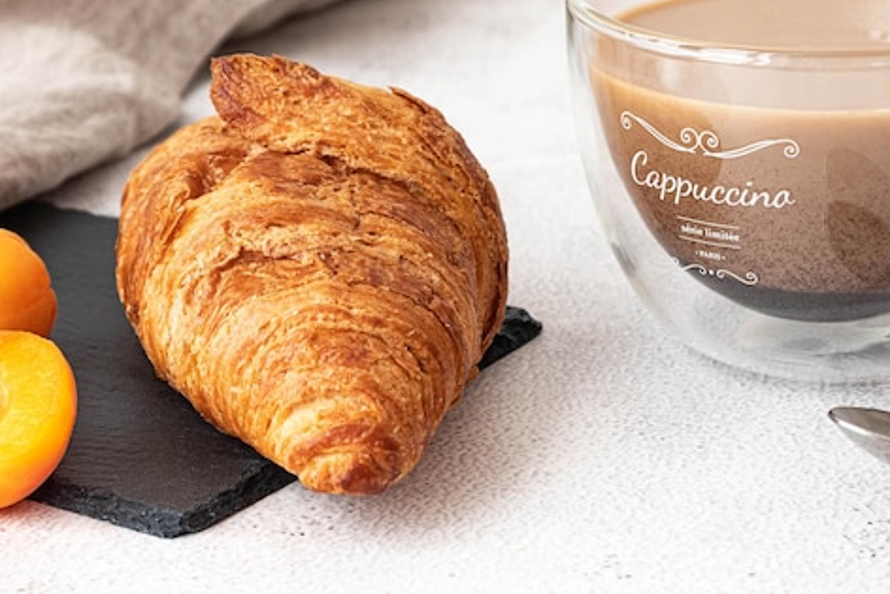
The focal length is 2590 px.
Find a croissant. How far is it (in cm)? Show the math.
Pixel: (313, 270)
Opposite edges: (234, 55), (396, 478)
Size in pixels = sqrt((396 - 234)^2 + (478 - 55)^2) = 453 px
Physical size: about 8.9 cm
Distance from the camera = focal length * physical size / size in pixels = 2590 * 8.9 / 453 = 50.9 cm
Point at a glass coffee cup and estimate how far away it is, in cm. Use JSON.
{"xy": [834, 136], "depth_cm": 50.9}
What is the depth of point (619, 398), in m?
0.533
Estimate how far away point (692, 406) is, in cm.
52.8
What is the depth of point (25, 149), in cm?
65.4
